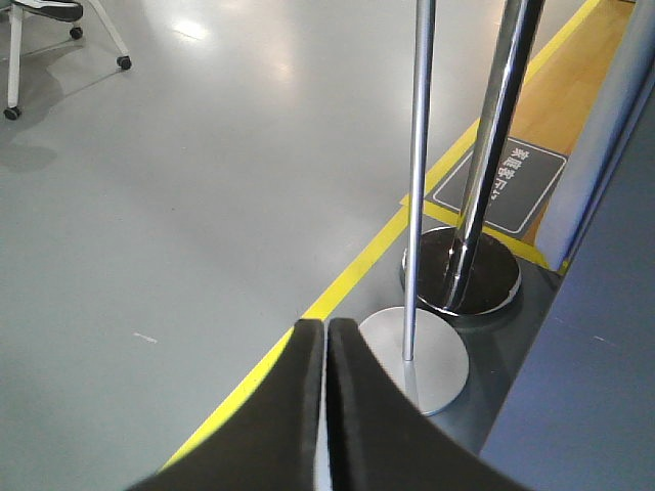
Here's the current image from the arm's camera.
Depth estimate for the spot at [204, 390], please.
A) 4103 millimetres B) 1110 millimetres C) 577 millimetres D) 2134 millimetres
B
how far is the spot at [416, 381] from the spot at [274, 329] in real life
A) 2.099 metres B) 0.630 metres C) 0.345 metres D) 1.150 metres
C
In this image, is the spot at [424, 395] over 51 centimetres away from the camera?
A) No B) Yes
B
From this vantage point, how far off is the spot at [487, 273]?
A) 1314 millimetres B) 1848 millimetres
A
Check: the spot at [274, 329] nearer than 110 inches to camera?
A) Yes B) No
A
